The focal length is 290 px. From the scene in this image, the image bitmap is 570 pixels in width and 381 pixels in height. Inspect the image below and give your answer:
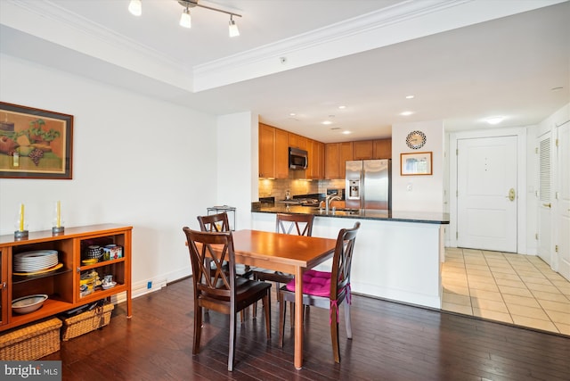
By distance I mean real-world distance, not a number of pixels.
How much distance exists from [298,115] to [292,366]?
10.4 ft

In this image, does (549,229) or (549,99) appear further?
(549,229)

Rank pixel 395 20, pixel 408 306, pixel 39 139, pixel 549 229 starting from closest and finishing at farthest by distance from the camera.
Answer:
pixel 395 20
pixel 39 139
pixel 408 306
pixel 549 229

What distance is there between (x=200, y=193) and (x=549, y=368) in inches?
151

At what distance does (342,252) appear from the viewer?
207cm

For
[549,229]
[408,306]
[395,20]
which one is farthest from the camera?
[549,229]

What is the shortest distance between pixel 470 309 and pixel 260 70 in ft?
10.3

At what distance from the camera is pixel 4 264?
1.94m

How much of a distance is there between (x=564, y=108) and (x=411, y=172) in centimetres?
199

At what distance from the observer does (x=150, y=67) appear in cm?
275

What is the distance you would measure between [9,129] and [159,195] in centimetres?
149

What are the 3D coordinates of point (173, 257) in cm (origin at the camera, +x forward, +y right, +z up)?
(370, -145, -86)

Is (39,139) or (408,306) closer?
(39,139)

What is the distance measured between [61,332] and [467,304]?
3.76 meters

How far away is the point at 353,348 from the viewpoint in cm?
219

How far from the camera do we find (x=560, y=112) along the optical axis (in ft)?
12.7

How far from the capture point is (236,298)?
2.00 metres

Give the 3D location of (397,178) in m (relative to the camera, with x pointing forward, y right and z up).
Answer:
(4.85, 1.91, 0.20)

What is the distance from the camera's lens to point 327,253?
2156mm

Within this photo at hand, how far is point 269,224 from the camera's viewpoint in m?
3.95

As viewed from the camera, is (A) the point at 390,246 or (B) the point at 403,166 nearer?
(A) the point at 390,246

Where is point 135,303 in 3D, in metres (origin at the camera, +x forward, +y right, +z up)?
(3.03, -1.58, -1.20)

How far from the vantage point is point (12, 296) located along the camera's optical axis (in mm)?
2289
